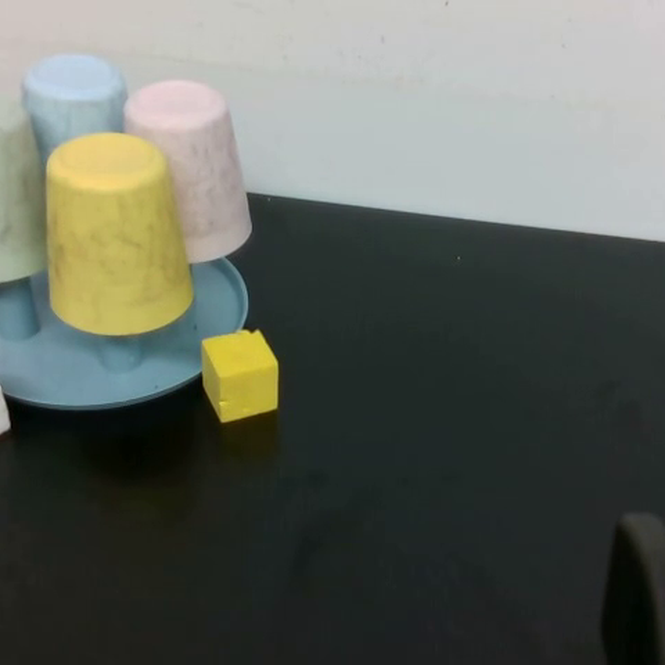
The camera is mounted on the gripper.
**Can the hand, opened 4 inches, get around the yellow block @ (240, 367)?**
yes

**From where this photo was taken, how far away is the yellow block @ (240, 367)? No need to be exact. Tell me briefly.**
Estimated at 17 inches.

